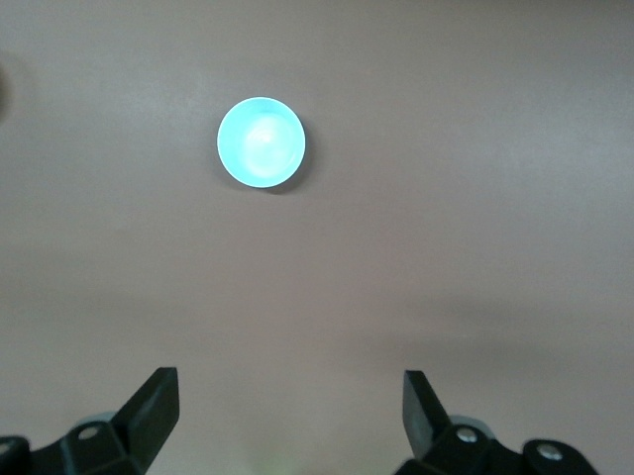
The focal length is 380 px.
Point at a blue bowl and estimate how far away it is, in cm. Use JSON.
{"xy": [261, 133], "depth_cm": 54.9}
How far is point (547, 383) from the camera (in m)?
0.587
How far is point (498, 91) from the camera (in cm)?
53.3
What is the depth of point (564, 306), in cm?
57.0
